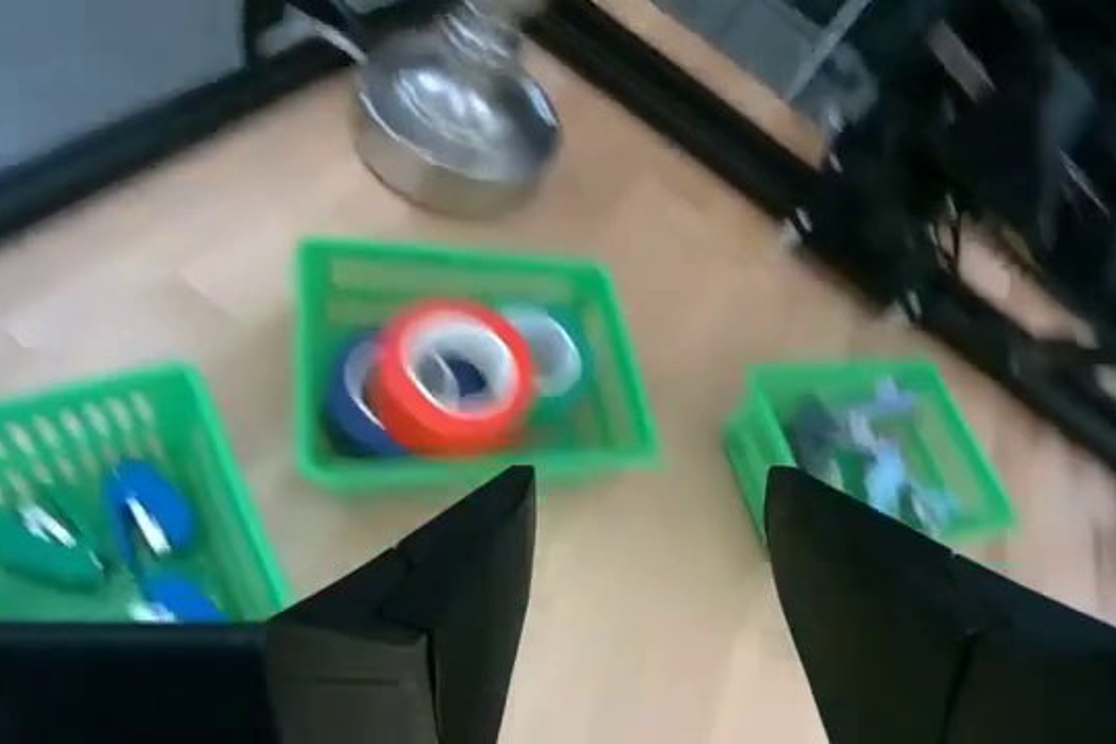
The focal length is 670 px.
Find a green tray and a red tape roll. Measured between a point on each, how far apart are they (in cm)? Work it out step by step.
Green tray: at (362, 277), depth ≈ 31.3 cm
Red tape roll: at (449, 329), depth ≈ 27.2 cm
Difference in the image plane ≈ 5.6 cm
Depth difference = 31.3 − 27.2 = 4.1 cm
Distance = √(difference in the image plane² + depth difference²) = √(5.6² + 4.1²) = 6.9 cm
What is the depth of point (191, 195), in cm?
34.3
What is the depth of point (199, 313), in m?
0.314
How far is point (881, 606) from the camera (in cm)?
7.1
